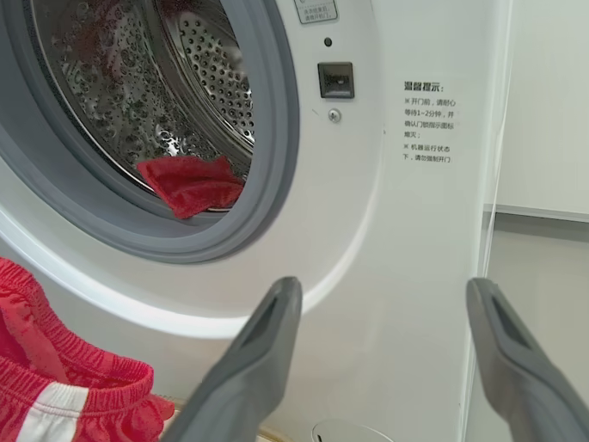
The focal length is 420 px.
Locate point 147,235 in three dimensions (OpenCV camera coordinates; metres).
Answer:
(-0.132, 0.014, 0.413)

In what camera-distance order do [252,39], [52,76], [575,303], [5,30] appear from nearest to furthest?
[252,39] → [5,30] → [52,76] → [575,303]

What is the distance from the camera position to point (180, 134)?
2.286 feet

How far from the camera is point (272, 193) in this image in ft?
1.029

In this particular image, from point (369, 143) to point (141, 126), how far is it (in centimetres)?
46.0

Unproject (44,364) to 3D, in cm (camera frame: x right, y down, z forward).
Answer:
(-13.4, 7.8, 24.4)

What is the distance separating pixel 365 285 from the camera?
0.302 m

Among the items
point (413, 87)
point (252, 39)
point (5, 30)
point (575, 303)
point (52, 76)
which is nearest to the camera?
point (413, 87)

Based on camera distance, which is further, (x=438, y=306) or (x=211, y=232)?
(x=211, y=232)

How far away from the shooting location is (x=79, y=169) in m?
0.459

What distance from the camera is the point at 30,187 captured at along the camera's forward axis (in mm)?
434

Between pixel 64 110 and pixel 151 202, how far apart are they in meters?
0.124

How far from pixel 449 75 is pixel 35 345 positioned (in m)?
0.257

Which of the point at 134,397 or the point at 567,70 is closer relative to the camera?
the point at 134,397

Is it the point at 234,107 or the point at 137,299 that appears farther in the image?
the point at 234,107

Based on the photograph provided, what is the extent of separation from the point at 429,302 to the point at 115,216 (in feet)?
1.013

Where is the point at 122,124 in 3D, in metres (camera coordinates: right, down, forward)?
(-0.213, -0.121, 0.581)

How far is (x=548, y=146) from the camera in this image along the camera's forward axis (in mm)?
735

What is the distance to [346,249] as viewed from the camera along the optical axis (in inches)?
12.21

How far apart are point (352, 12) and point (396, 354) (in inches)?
9.63

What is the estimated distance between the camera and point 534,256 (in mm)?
784

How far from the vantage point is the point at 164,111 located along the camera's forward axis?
68.7 cm

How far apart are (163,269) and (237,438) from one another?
37.4cm
